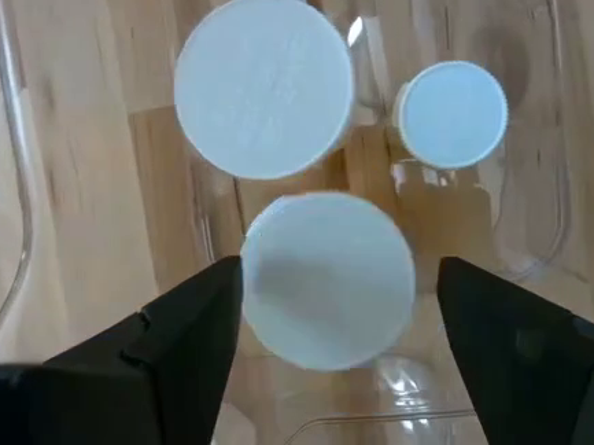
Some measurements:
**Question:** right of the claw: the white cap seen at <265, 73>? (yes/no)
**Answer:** no

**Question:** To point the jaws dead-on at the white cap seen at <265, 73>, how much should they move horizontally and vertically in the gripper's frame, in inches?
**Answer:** left: 0.8 in and up: 1.9 in

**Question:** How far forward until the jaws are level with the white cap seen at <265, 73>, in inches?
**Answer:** 0.4 in

